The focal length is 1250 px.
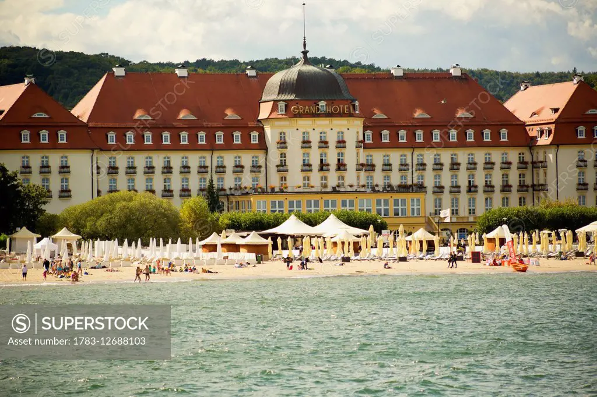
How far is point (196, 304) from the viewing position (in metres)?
64.4

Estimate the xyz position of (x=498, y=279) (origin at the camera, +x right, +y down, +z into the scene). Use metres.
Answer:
(12.53, 5.05, 77.94)

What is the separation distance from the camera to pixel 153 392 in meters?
41.9

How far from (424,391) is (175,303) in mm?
24954

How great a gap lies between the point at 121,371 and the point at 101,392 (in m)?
3.30

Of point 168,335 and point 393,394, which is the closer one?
point 393,394

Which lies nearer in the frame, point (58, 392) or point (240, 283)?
point (58, 392)

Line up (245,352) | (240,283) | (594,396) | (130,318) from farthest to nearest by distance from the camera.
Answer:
(240,283) > (130,318) > (245,352) > (594,396)

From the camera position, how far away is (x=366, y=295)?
69375mm

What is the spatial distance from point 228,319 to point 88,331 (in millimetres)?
7054

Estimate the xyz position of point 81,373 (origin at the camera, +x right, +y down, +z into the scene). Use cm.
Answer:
(-779, 630, 4478)

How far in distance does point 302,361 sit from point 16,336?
13.5 m

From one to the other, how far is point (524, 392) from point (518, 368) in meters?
4.23

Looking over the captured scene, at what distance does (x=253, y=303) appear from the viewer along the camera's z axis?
65.1 meters

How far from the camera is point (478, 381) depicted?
43.7 m

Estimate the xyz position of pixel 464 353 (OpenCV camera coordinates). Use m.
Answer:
(6.56, 6.12, 49.06)

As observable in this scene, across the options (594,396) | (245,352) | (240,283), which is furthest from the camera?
(240,283)

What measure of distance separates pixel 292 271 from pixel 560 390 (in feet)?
126

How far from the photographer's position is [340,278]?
78.9 meters

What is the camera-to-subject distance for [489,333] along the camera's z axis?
54031 mm

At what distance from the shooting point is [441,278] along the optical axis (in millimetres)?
78875

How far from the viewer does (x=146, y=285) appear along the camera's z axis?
7288cm

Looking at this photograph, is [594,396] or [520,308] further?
[520,308]
